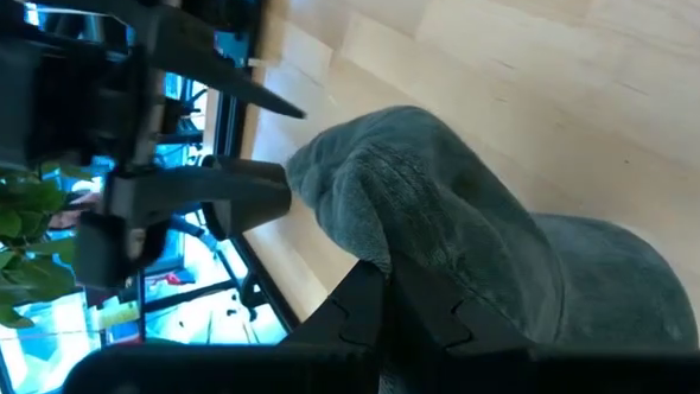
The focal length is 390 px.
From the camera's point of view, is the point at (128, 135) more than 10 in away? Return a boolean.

false

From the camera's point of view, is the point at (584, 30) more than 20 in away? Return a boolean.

false

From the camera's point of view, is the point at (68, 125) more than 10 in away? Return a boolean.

false

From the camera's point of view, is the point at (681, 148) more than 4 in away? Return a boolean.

true

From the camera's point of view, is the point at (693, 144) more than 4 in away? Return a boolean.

true

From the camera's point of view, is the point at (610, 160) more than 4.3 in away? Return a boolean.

true

